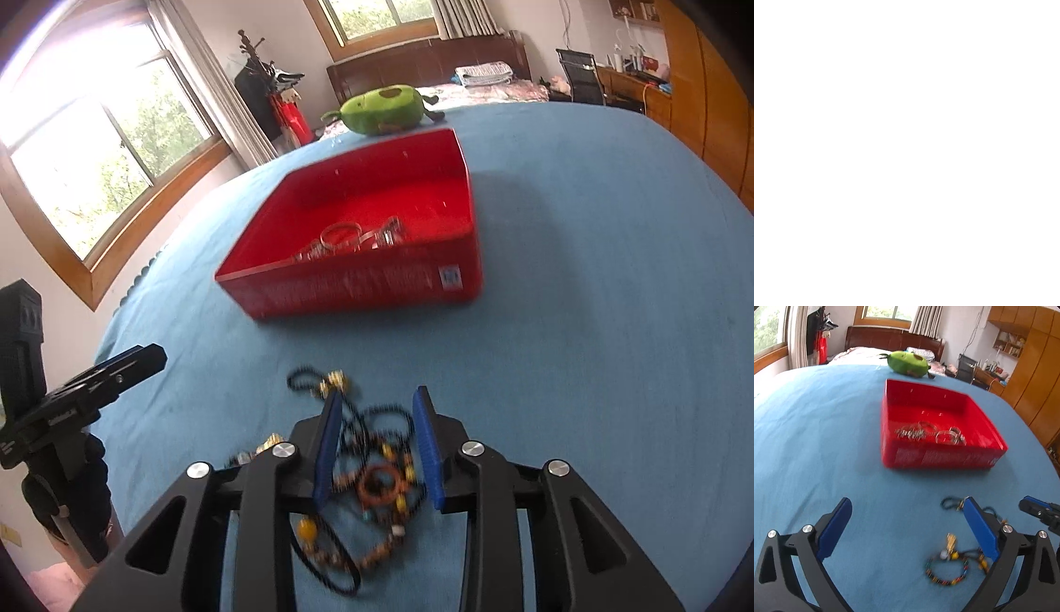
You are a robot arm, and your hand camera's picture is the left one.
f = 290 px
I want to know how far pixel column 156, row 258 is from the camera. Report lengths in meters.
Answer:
Roughly 0.655 m from the viewpoint.
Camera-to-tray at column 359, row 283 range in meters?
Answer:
Somewhere near 0.225 m.
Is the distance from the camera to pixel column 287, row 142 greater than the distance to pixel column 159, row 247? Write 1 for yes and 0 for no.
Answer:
1
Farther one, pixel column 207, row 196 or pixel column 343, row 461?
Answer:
Pixel column 207, row 196 is the more distant one.
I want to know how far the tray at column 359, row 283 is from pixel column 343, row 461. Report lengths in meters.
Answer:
0.134 m or so.
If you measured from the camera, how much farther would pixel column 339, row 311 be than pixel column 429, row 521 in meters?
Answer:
0.117 m, approximately.
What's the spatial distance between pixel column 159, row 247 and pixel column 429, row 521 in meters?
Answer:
Somewhere around 1.774 m.
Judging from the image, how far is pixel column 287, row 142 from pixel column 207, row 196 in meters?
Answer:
Straight line: 1.620 m.
